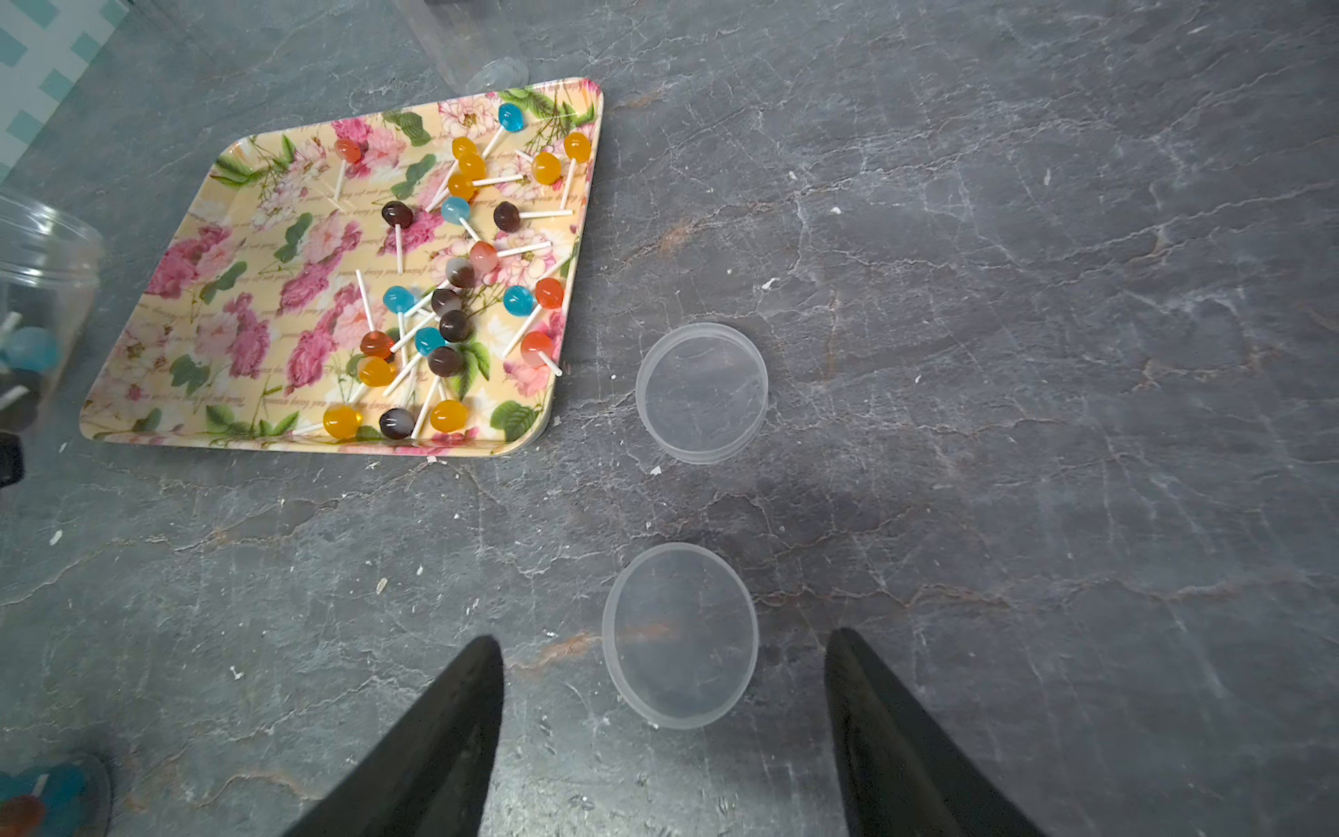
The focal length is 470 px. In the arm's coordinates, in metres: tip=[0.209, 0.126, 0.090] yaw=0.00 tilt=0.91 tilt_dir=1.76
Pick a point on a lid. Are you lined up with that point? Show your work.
Lid: at (681, 620)
Going straight down, the gripper lands at: (715, 657)
Gap right in the picture ~ -0.012 m
Gap up in the picture ~ 0.012 m
Picture right, in the arm's axes = (cos(yaw), sin(yaw)) = (cos(0.00), sin(0.00)) = (1.000, 0.000)
Picture up, in the arm's axes = (-sin(yaw), cos(yaw)) = (0.000, 1.000)
Move = gap right * picture right + gap up * picture up = -0.012 * (1.000, 0.000) + 0.012 * (0.000, 1.000) = (-0.012, 0.012) m
Goal = tip + move = (0.209, 0.126) + (-0.012, 0.012) = (0.197, 0.138) m
Length of the move = sqrt((-0.012)**2 + 0.012**2) = 0.017 m
Lined up (within 0.02 m)? 0.017 < 0.02, so yes
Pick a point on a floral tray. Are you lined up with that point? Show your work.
Floral tray: at (234, 353)
Going straight down, the gripper lands at: (715, 657)
Gap right in the picture ~ -0.277 m
Gap up in the picture ~ 0.147 m
Picture right, in the arm's axes = (cos(yaw), sin(yaw)) = (cos(0.00), sin(0.00)) = (1.000, 0.000)
Picture up, in the arm's axes = (-sin(yaw), cos(yaw)) = (0.000, 1.000)
Move = gap right * picture right + gap up * picture up = -0.277 * (1.000, 0.000) + 0.147 * (0.000, 1.000) = (-0.277, 0.147) m
Goal = tip + move = (0.209, 0.126) + (-0.277, 0.147) = (-0.068, 0.273) m
Length of the move = sqrt((-0.277)**2 + 0.147**2) = 0.314 m
Lined up (within 0.02 m)? 0.314 >= 0.02, so no
